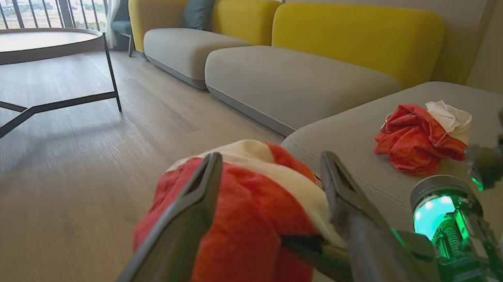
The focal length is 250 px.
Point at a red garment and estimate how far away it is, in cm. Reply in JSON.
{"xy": [415, 141], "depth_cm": 48.0}
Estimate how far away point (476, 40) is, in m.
1.223
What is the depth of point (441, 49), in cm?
132.9
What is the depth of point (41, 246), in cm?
69.2
